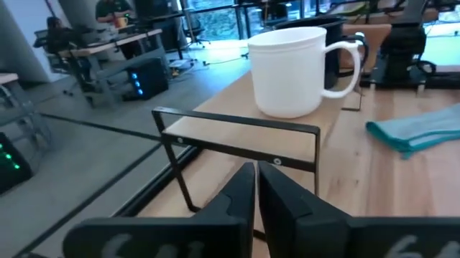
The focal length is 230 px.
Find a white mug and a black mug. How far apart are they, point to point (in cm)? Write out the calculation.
White mug: pixel (288, 50), depth ≈ 22.2 cm
Black mug: pixel (333, 36), depth ≈ 29.3 cm
Difference across the image ≈ 8.6 cm
Depth difference = 29.3 − 22.2 = 7.1 cm
Total distance = √(difference across the image² + depth difference²) = √(8.6² + 7.1²) = 11.2 cm
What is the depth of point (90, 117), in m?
3.288
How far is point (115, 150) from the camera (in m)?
2.354
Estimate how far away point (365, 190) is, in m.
0.356
